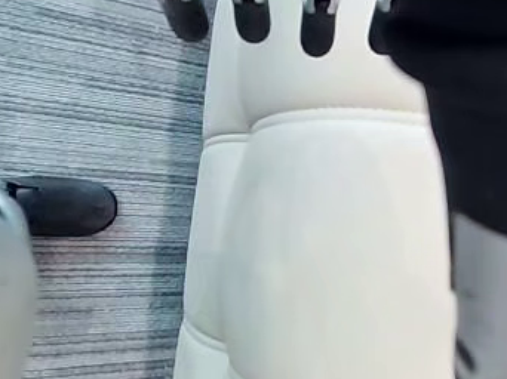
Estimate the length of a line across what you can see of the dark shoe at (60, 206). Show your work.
Real size ≈ 6.4 cm
Edges: (60, 178), (60, 236)
Size in the image = 236 − 178 = 58 px
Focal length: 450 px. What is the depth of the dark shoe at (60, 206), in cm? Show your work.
Depth = focal length × real size / size in the image = 450 × 6.4 / 58 = 49.7 cm
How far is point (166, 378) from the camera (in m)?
0.537
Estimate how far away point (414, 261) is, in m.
0.269
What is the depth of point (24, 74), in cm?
51.1
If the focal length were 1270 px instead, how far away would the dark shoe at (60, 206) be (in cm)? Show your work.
Depth = focal length × real size / size in the image = 1270 × 6.4 / 58 = 140.1 cm
